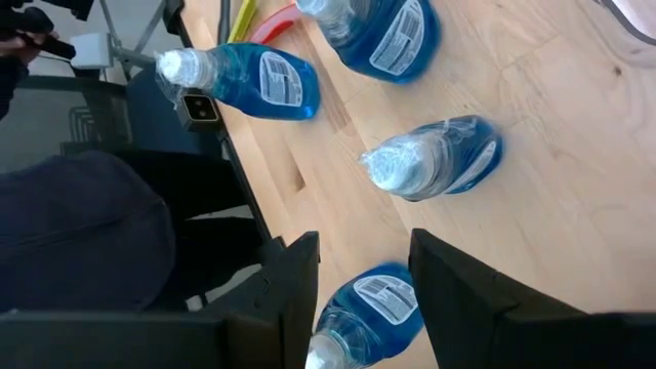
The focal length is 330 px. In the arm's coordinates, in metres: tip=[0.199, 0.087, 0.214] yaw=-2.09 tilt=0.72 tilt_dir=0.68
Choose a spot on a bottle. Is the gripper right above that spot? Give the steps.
Bottle: at (436, 155)
Going straight down, the gripper lands at: (508, 186)
Offset right in the image: about -0.006 m
Offset up in the image: about 0.028 m
Image right, in the arm's axes = (cos(yaw), sin(yaw)) = (cos(-2.09), sin(-2.09)) = (-0.496, -0.868)
Image up, in the arm's axes = (-sin(yaw), cos(yaw)) = (0.868, -0.496)
Move = offset right * image right + offset up * image up = -0.006 * (-0.496, -0.868) + 0.028 * (0.868, -0.496) = (0.027, -0.009) m
Target = tip + move = (0.199, 0.087) + (0.027, -0.009) = (0.226, 0.078) m
Length of the move = sqrt(0.027^2 + (-0.009)^2) = 0.028 m
Lined up (within 0.02 m)? 0.028 >= 0.02, so no
